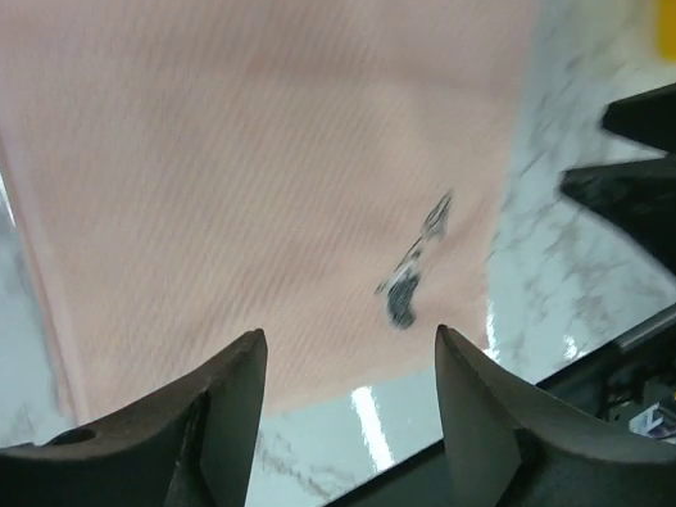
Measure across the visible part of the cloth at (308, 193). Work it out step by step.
Real span: about 25.9 cm
Edges: (9, 193), (500, 193)
Span in the image = 500 - 9 = 491 px
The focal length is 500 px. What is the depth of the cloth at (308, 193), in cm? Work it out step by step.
Distance = focal length * real span / span in the image = 500 * 25.9 / 491 = 26.4 cm
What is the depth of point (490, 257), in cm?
33.0
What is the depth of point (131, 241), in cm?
23.5
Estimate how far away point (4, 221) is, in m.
0.211
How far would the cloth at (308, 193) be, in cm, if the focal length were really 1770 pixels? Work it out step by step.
Distance = focal length * real span / span in the image = 1770 * 25.9 / 491 = 93.4 cm
